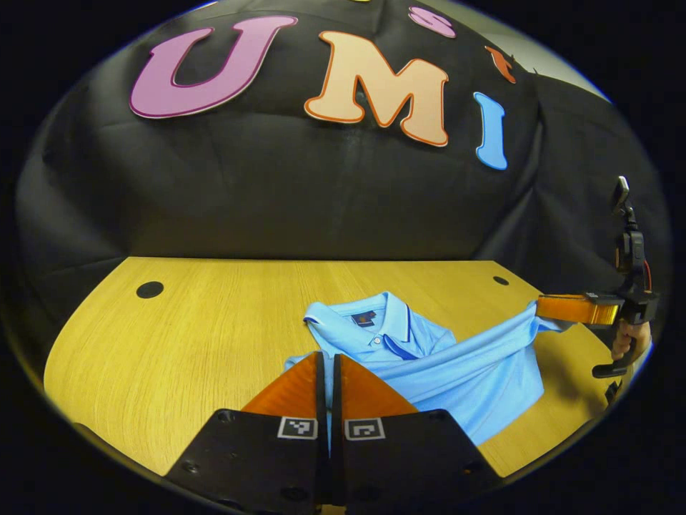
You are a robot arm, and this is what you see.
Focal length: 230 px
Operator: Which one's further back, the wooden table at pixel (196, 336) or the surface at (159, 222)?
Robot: The surface at (159, 222)
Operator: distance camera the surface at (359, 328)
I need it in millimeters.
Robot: Approximately 278 millimeters
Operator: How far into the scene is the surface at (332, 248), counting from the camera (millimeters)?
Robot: Approximately 479 millimeters
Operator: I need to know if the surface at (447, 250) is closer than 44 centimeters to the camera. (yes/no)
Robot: No
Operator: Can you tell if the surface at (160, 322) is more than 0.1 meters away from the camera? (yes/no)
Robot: Yes
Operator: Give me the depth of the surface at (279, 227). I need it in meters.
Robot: Approximately 0.424 meters
